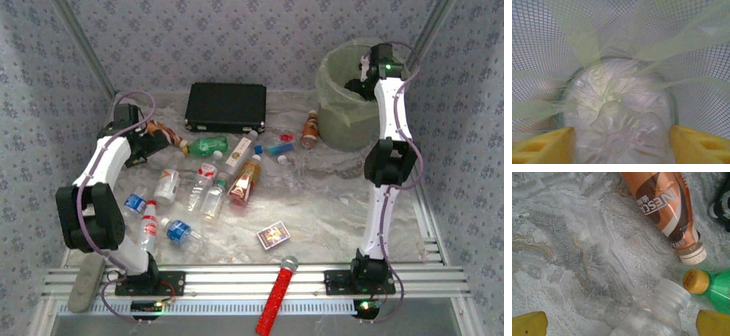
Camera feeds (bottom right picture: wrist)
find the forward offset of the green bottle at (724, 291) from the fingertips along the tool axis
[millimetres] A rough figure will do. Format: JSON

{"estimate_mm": 79}

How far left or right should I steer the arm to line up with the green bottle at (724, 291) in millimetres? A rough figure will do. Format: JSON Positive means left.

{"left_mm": -124}

